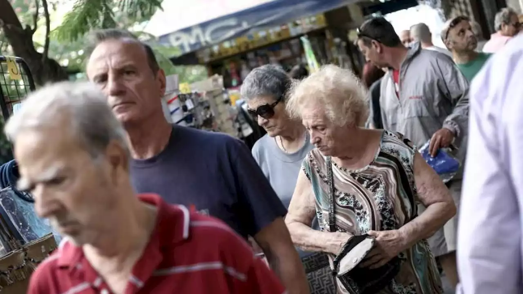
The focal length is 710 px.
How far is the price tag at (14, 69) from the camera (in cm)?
390.8
